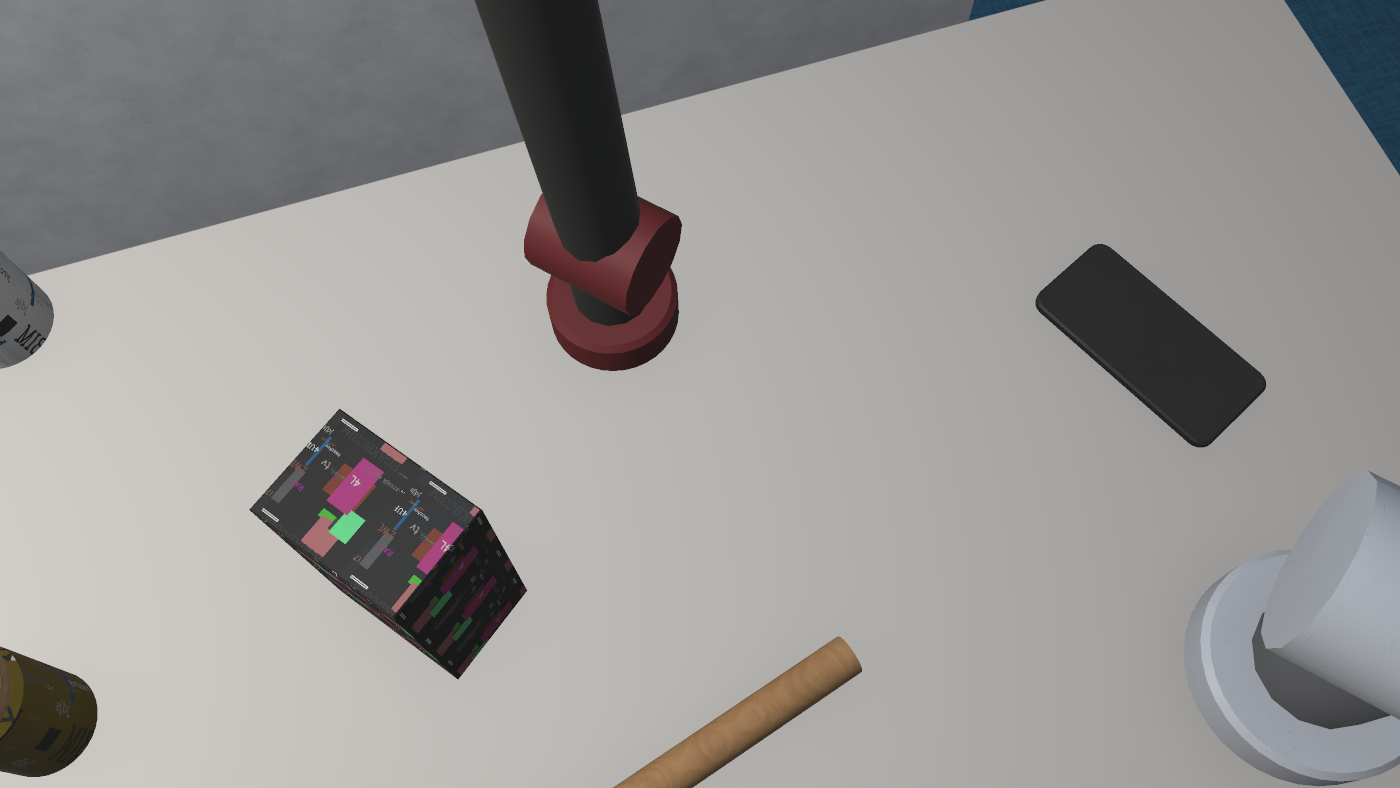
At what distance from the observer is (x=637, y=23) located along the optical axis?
1333 millimetres

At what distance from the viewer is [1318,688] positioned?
0.64 meters

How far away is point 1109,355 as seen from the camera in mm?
800

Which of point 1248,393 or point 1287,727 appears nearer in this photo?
point 1287,727

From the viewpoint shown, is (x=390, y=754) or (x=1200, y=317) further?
(x=1200, y=317)

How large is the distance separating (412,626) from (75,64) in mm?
814

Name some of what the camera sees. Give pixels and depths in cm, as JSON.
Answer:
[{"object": "phone", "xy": [1151, 345], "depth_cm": 80.2}]

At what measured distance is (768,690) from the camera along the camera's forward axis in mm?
700

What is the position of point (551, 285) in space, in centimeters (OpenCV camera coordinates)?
(-9.8, -7.1, 79.4)

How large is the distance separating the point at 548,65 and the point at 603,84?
4.4 cm

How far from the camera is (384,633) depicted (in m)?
0.74

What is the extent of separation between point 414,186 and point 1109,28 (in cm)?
53.5

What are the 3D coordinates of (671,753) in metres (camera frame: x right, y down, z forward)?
(-0.016, 0.205, 0.688)

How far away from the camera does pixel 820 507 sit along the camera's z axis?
76.8cm

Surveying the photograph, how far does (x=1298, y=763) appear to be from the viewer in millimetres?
670

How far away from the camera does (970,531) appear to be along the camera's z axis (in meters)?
0.76

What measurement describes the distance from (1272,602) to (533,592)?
16.54 inches

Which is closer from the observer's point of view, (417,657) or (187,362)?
(417,657)
